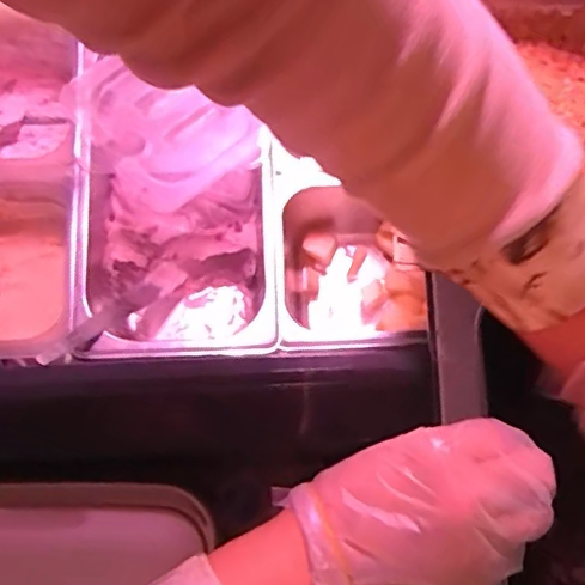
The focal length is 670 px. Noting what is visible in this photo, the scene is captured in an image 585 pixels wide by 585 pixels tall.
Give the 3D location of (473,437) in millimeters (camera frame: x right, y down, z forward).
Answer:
(81, 65, 294)

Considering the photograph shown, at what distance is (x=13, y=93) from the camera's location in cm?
76.4

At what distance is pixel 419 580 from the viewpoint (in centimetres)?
27.4

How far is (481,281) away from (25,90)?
63.5cm

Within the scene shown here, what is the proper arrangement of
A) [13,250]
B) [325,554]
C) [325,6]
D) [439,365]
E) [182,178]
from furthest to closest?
[13,250] > [182,178] > [439,365] > [325,554] > [325,6]

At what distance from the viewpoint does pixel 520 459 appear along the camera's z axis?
292mm

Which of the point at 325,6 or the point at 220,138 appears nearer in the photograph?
the point at 325,6

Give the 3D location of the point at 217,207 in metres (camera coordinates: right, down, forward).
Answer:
(-0.074, -0.083, 0.670)

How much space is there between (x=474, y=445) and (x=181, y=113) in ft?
1.510

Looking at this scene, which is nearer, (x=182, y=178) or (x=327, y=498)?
(x=327, y=498)

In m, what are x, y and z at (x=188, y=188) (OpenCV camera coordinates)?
(-0.093, -0.092, 0.610)

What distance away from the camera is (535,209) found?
274 mm

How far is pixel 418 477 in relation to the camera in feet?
0.915

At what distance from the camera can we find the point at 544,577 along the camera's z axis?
35.0 cm

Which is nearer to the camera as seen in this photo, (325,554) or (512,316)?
(325,554)

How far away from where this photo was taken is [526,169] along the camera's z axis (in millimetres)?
271

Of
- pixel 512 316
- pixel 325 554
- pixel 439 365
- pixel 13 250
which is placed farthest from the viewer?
pixel 13 250

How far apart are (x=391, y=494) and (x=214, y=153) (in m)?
0.417

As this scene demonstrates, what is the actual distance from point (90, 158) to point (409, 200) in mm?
416

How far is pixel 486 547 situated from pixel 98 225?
50.6cm

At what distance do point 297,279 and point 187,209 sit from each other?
132 mm

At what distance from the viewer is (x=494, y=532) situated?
0.276 m

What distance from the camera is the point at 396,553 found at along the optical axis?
10.82 inches
